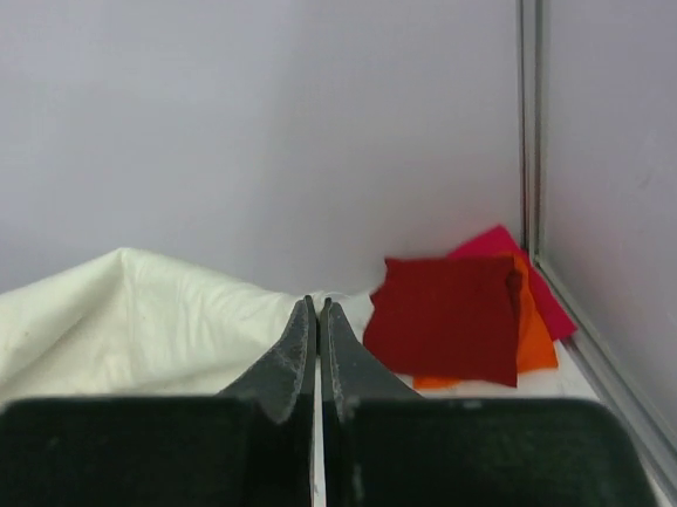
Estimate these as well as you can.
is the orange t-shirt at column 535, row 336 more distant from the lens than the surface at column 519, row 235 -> No.
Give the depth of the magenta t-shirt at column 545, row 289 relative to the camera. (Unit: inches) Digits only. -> 28.2
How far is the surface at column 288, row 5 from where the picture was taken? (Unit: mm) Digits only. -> 529
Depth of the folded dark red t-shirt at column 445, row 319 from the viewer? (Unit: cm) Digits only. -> 68.1
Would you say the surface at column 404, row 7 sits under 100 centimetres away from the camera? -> Yes.
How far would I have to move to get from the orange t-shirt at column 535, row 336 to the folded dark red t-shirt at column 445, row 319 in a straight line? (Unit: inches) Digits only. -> 5.0
